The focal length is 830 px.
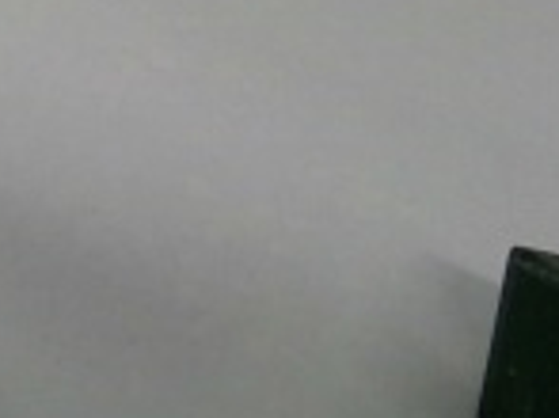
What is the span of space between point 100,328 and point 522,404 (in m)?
0.049

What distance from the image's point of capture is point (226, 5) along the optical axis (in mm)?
137

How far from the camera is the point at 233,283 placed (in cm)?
11.2

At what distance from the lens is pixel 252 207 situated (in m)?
0.119

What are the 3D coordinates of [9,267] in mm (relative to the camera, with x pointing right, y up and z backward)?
(-36, -8, -106)

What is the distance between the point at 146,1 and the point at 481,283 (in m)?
0.066

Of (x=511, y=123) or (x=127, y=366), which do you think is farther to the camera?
(x=511, y=123)

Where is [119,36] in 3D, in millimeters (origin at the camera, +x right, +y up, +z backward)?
(-25, 27, -129)

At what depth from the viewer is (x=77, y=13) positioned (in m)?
0.130

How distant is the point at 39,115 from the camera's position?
0.390ft

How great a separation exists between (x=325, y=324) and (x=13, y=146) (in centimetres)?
5.0

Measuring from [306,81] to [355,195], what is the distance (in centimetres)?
2.1

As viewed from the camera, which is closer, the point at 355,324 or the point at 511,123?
the point at 355,324

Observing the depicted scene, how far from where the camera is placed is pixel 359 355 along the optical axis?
11.1cm

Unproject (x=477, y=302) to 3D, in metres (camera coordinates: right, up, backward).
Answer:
(0.025, -0.012, -0.119)

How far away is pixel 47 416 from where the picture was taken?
0.320 ft

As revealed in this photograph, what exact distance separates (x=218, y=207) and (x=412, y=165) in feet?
0.098

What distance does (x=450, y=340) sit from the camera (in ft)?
0.379

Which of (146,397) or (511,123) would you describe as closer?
(146,397)

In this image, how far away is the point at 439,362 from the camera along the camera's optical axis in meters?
0.113

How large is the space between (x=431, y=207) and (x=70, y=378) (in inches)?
2.23
